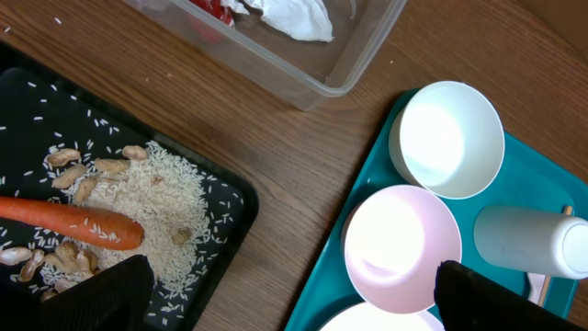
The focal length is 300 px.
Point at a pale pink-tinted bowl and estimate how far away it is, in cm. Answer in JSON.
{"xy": [401, 246], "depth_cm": 32.4}
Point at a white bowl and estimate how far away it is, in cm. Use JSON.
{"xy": [447, 137], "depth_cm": 34.7}
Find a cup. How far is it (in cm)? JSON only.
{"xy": [533, 241], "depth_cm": 28.5}
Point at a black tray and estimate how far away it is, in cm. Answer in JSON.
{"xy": [37, 119], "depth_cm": 26.9}
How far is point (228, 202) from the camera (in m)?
0.29
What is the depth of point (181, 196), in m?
0.28
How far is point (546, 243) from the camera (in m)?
0.27
